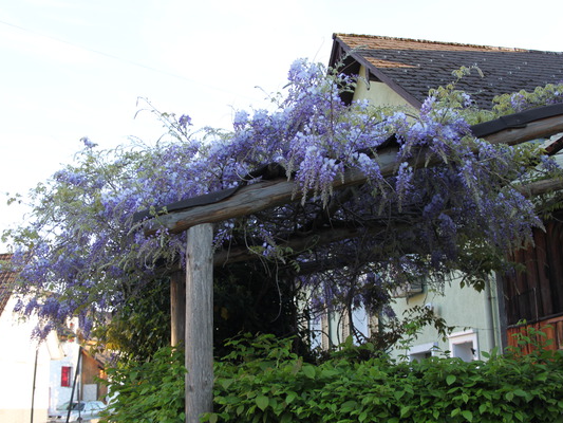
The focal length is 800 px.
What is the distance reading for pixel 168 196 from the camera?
6847 mm

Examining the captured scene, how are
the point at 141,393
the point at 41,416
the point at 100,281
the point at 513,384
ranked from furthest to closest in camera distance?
the point at 41,416
the point at 100,281
the point at 141,393
the point at 513,384

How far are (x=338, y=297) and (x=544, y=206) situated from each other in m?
2.65

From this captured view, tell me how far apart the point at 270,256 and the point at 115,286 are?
1662 millimetres

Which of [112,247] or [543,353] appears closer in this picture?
[543,353]

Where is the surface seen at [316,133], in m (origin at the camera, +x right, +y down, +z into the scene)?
(0.27, -0.60, 6.23)

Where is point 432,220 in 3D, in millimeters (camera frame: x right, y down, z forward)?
(1433, 85, 7618)

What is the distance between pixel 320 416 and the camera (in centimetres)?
567

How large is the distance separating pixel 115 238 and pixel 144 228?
33.2 inches

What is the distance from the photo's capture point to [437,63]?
14.2m

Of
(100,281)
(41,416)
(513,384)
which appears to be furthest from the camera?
(41,416)

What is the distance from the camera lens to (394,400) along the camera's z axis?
5.50 meters

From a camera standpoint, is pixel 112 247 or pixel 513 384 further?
pixel 112 247

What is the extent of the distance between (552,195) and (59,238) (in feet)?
18.8

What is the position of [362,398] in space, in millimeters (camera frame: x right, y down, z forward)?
(554, 1271, 5470)

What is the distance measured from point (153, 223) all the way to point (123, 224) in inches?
36.7

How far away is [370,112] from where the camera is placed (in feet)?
21.6

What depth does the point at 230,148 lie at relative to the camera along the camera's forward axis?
22.0 ft

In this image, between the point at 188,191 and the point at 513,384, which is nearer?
the point at 513,384

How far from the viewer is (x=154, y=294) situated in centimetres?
915

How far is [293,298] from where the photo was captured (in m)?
9.67

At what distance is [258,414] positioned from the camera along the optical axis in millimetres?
5831

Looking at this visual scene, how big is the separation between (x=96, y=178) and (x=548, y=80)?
812cm
